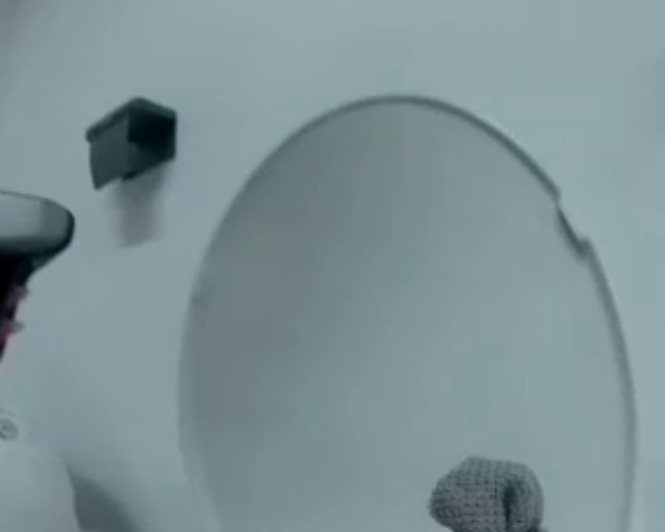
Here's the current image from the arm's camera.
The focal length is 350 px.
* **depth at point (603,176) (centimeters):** 46.7
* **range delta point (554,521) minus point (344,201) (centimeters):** -14.6
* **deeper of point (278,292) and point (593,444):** point (278,292)
